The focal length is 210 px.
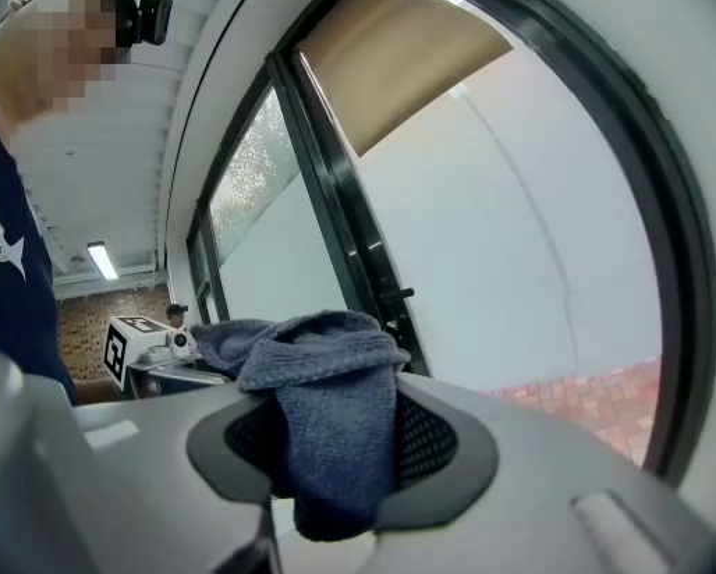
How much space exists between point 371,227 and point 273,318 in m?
0.876

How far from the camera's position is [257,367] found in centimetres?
7.9

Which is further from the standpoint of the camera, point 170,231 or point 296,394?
point 170,231

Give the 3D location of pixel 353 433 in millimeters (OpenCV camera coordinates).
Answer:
(-1, 63, 81)

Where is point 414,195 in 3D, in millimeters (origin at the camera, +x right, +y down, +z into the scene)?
(164, -259, 559)

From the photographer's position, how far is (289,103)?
27.39 inches

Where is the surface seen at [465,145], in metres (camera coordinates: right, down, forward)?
(0.284, -0.357, 0.441)

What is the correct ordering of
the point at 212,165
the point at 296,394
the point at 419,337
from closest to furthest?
1. the point at 296,394
2. the point at 419,337
3. the point at 212,165

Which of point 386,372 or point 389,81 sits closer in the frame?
point 386,372

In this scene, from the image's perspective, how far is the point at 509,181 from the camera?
409mm

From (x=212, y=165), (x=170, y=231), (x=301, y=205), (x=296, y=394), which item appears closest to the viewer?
(x=296, y=394)

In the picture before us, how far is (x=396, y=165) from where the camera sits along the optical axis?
56.5cm

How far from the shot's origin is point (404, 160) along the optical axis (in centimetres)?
54.7

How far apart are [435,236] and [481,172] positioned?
0.206 meters

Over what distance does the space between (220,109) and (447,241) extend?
5.394ft

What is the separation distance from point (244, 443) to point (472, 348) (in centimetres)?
61.7

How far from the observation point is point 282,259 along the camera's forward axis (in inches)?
40.99

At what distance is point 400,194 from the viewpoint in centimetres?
58.1

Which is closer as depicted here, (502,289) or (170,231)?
(502,289)

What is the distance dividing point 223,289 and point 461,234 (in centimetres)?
196.2

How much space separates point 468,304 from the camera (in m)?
0.535

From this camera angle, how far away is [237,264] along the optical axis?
4.693 ft

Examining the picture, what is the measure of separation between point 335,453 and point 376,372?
0.132 feet
